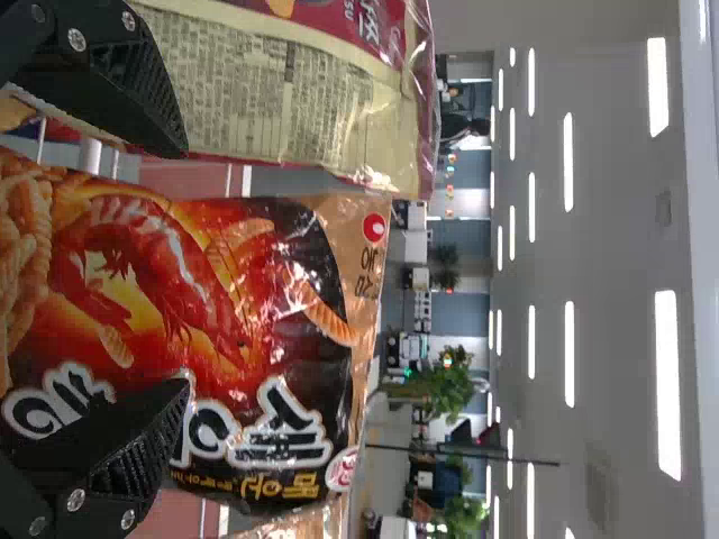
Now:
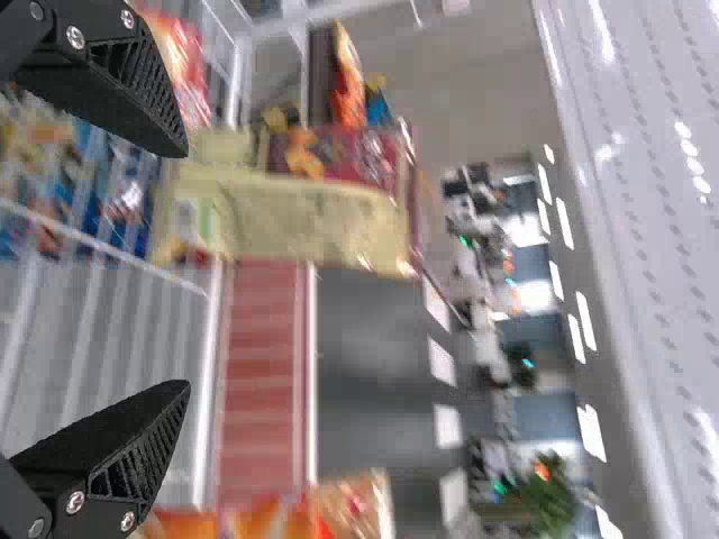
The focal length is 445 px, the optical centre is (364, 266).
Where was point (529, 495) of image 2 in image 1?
[433, 381]
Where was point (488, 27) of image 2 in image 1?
out of view
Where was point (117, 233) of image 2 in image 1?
out of view
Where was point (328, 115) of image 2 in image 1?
out of view
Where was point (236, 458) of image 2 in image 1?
hidden
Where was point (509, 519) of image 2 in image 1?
[414, 401]
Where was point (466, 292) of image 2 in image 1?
hidden
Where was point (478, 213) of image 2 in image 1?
hidden
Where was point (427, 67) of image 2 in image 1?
out of view
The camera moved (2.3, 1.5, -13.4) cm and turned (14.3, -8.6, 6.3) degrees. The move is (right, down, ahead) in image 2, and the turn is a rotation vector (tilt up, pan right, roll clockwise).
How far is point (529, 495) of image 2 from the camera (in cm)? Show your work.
In image 1: (433, 381)
Lens distortion: small
Without the rotation = (433, 381) rotated by (-14.3, 8.6, -6.3) degrees = (536, 504)
Disparity in y = 504 - 495 = 9 px, too small to triangulate
Depth by eye ≈ 635.9 cm
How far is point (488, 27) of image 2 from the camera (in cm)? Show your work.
In image 1: out of view, so can't triangulate
Depth by eye ≈ 176.6 cm
